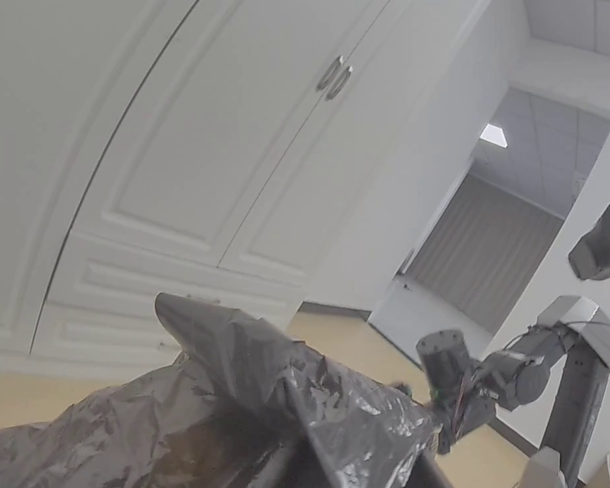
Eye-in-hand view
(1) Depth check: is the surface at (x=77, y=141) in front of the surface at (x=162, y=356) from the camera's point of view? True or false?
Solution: True
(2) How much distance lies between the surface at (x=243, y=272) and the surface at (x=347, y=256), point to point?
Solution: 1346 mm
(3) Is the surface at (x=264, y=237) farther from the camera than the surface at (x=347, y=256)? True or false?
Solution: False
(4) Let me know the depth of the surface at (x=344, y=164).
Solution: 1040 mm
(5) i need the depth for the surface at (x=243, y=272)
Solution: 1028 mm
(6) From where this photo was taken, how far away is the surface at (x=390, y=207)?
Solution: 2310 mm
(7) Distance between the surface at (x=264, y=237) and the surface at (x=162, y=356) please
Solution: 475 mm
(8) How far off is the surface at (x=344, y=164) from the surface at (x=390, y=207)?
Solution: 1353 mm
